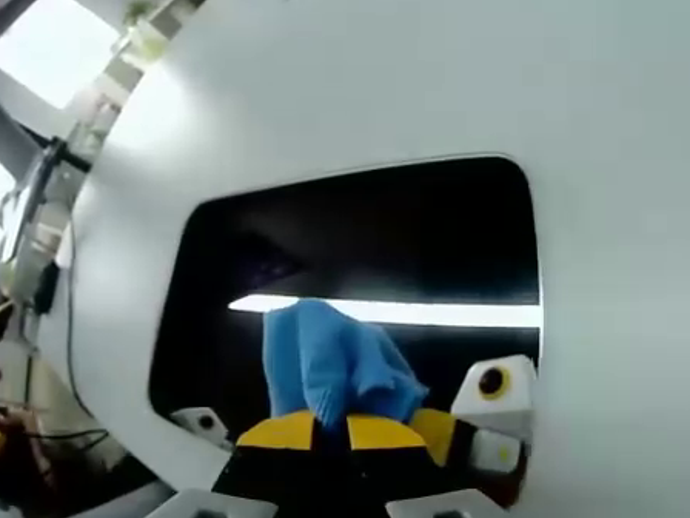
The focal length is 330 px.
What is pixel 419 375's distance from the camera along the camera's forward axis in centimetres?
12.0

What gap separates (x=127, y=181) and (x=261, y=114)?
0.802 feet

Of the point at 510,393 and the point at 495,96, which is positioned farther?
the point at 495,96

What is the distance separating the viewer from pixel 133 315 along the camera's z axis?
234 mm

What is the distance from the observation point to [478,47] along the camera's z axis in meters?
0.174

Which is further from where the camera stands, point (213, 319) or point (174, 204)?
point (174, 204)

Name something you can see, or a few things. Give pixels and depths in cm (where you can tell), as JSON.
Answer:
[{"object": "blue cleaning cloth", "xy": [331, 359], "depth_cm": 10.7}, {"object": "small white clip", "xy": [493, 386], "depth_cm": 10.4}, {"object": "dark mirror", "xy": [375, 236]}]

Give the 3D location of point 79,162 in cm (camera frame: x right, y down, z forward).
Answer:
(-74.7, -28.5, 66.5)

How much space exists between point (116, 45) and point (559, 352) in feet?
16.711

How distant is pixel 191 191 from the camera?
252 mm

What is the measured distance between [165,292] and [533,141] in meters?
0.261

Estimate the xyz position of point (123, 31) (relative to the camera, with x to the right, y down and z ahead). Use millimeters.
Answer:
(-2876, -3142, 2803)

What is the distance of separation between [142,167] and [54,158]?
51.6 cm

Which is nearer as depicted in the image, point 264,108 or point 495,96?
point 495,96

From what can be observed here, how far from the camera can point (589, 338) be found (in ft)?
0.322

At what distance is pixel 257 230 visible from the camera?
0.190 metres

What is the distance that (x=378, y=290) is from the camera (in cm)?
14.2

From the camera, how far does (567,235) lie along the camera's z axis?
0.116 m
